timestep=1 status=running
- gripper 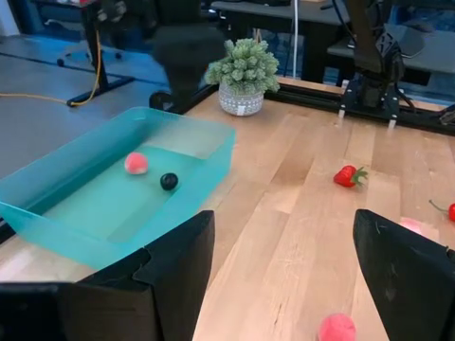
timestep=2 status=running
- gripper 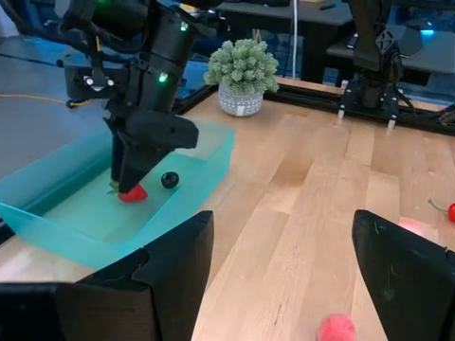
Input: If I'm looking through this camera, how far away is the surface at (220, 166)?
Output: 44.5 cm
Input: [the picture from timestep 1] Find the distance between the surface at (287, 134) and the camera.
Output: 59.0 cm
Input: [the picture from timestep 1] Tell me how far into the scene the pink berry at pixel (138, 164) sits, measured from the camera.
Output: 46.7 cm
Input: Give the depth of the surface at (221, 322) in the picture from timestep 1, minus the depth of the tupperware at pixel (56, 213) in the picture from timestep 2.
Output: -12.2 cm
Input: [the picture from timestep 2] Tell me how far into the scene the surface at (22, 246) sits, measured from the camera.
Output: 36.4 cm
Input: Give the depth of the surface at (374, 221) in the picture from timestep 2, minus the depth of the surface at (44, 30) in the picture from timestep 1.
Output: -460.6 cm
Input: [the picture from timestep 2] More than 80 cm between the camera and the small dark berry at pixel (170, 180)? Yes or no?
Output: no
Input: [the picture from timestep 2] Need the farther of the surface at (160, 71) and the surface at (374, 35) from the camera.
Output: the surface at (374, 35)
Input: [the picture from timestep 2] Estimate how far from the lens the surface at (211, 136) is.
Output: 48.5 cm
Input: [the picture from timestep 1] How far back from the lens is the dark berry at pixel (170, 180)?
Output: 43.7 cm
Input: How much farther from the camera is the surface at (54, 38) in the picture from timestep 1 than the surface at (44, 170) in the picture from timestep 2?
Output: 432.2 cm
